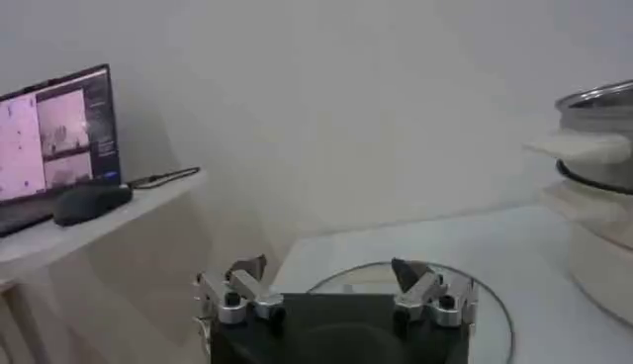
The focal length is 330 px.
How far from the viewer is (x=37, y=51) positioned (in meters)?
0.793

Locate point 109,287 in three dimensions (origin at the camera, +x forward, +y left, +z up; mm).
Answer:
(960, 608, -311)

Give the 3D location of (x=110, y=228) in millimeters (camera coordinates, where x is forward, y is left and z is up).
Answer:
(400, 252, -58)

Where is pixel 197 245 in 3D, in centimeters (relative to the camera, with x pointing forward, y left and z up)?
(84.5, 30.4, -16.5)

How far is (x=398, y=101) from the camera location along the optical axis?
0.651 meters

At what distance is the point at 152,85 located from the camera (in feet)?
2.464

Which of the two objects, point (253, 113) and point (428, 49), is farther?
point (253, 113)

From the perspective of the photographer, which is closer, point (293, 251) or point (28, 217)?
point (28, 217)

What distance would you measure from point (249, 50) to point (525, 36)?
1.718 feet

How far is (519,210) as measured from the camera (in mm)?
622

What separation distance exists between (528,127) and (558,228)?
200 millimetres

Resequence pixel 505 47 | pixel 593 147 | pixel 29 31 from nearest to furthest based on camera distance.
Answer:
pixel 593 147 → pixel 505 47 → pixel 29 31

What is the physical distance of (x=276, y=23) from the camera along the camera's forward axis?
66.0 centimetres

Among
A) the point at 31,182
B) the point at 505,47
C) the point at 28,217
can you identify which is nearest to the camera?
the point at 28,217

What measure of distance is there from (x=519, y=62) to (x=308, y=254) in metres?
0.538

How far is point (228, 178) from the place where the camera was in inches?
30.42

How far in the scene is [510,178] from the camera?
0.642 meters

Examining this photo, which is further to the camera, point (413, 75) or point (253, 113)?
point (253, 113)

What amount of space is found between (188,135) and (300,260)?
1.296 feet

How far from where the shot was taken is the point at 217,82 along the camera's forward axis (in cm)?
71.7

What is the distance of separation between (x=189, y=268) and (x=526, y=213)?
0.797 metres

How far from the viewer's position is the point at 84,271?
0.966 meters

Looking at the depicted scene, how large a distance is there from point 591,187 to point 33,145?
954 millimetres
